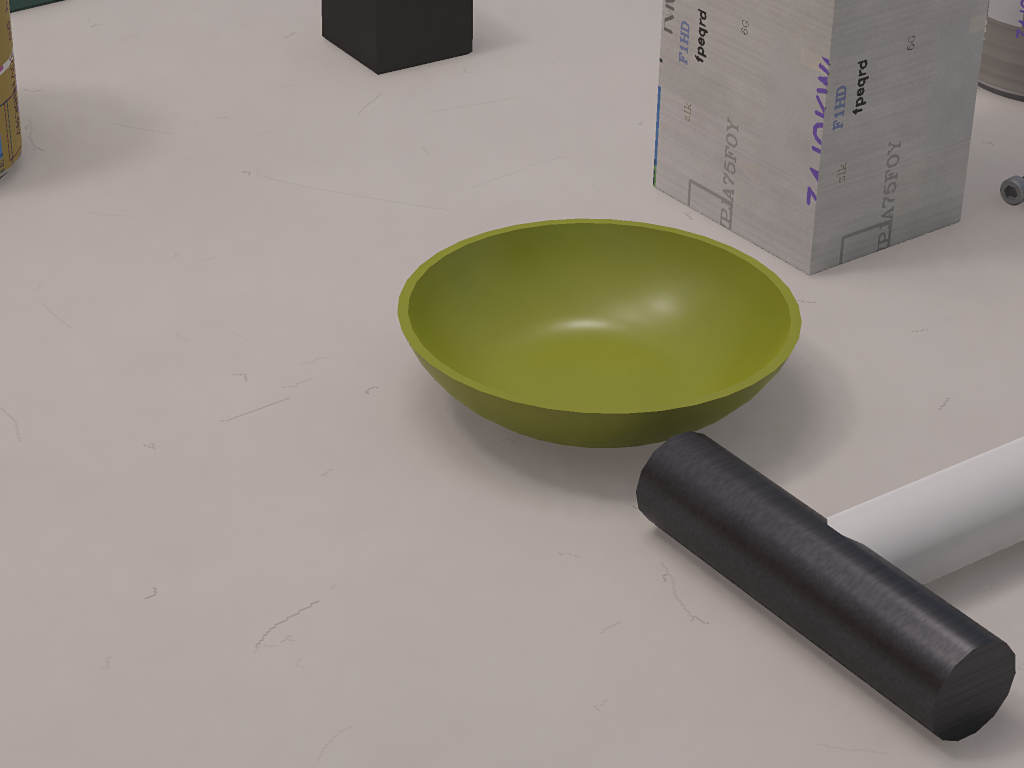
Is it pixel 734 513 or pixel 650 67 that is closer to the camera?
pixel 734 513

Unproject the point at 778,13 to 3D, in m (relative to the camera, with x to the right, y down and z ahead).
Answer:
(0.082, -0.113, 0.728)

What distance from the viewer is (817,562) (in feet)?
1.883

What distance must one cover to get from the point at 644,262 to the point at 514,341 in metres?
0.048

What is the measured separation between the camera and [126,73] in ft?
2.895

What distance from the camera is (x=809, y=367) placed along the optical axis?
70.4 centimetres

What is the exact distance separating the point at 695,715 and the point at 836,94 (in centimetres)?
23.9

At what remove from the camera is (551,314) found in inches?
28.09

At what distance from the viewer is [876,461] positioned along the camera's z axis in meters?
0.660

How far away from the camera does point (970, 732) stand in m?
0.556

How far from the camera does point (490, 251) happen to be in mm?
711

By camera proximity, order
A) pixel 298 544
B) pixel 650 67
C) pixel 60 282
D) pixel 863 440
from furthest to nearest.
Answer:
pixel 650 67 → pixel 60 282 → pixel 863 440 → pixel 298 544

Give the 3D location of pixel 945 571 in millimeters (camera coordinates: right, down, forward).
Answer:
(109, 47, 600)

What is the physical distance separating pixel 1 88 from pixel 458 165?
0.155m

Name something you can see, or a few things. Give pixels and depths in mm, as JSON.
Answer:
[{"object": "bowl", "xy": [598, 329], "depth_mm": 712}]

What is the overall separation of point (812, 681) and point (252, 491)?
0.163m

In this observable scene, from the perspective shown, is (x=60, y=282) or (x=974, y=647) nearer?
(x=974, y=647)

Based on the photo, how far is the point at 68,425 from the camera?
0.668 m
